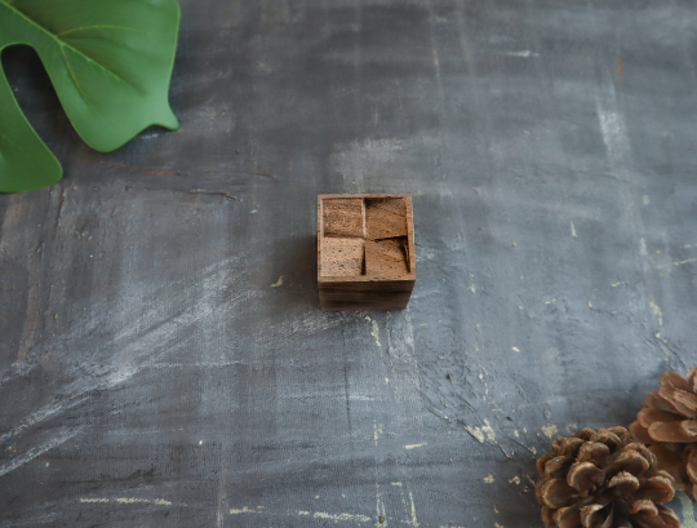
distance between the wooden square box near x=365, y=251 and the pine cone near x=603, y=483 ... 14.5 centimeters
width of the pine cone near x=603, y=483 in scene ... 6.0 centimeters
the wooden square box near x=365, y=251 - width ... 4.4 centimeters
